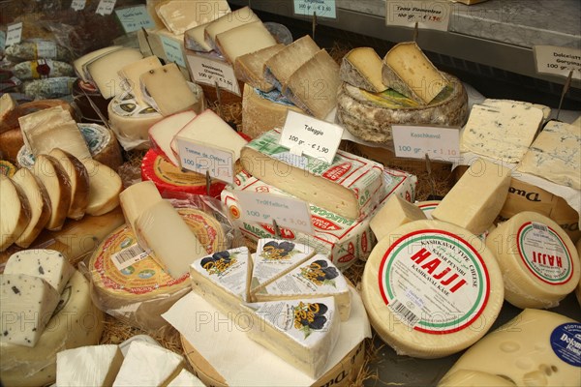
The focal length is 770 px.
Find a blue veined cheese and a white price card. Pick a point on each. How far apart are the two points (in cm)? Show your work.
Blue veined cheese: pixel (502, 129), depth ~ 109.5 cm
White price card: pixel (275, 210), depth ~ 102.7 cm
Offset in the image plane ~ 34.0 cm
Depth offset = 109.5 - 102.7 = 6.8 cm
Distance = sqrt(offset in the image plane**2 + depth offset**2) = sqrt(34.0**2 + 6.8**2) = 34.7 cm
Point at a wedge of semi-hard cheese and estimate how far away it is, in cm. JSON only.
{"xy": [316, 176], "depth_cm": 106.4}
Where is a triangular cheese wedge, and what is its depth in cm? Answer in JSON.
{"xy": [310, 284], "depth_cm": 92.7}
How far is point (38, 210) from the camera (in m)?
1.05
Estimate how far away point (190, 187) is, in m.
1.17
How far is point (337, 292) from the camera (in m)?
0.91
